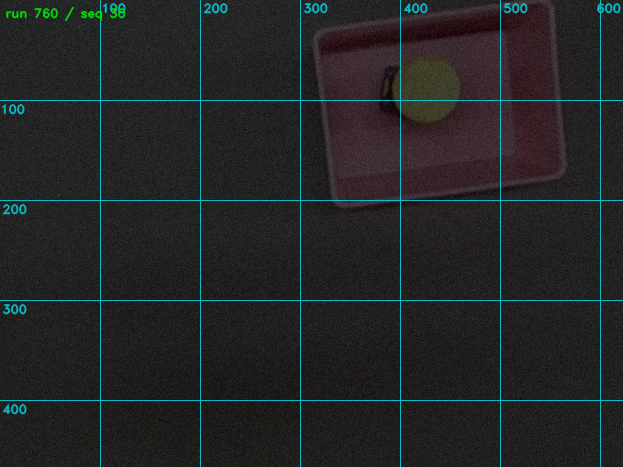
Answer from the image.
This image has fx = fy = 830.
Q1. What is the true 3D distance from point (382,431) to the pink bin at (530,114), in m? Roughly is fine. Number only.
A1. 0.25

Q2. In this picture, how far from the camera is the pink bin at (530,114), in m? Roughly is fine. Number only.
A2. 0.56

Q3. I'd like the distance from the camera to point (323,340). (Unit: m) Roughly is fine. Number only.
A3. 0.60

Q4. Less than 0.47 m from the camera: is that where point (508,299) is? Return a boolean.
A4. false

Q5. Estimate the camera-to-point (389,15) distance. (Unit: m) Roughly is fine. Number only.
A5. 0.56

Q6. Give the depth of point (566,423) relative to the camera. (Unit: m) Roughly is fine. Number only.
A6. 0.62

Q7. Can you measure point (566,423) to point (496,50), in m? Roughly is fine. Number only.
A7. 0.28

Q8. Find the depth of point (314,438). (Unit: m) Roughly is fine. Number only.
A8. 0.61

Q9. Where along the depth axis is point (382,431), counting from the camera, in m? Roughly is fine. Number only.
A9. 0.61

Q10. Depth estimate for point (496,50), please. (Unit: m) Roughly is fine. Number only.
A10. 0.57

